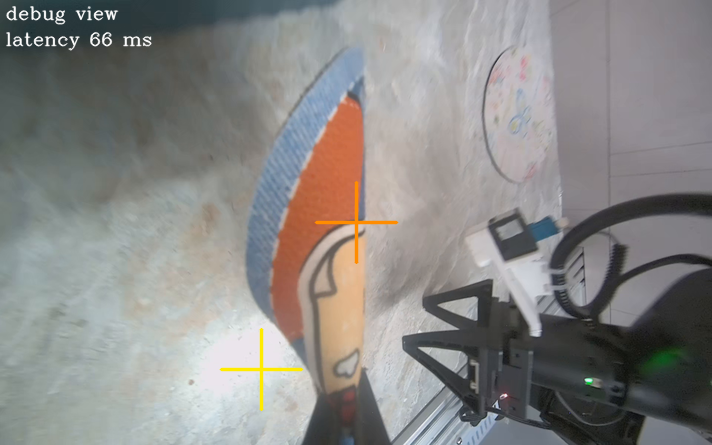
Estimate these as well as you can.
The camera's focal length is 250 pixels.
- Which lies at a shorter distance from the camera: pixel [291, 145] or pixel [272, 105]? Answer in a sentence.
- Pixel [291, 145] sits closer.
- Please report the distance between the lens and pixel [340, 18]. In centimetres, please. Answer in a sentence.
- Its depth is about 21.6 cm.
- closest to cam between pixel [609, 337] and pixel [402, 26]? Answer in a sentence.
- Pixel [609, 337] is nearer the lens.
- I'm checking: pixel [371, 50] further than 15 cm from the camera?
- yep
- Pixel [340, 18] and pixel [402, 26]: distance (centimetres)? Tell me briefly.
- Roughly 7.1 cm in a straight line.
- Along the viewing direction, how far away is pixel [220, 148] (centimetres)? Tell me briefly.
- 18.3 cm, roughly.
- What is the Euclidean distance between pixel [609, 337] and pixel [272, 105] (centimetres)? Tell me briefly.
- About 31.5 cm, straight-line.
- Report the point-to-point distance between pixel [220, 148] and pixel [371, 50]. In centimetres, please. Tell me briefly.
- About 16.3 cm apart.
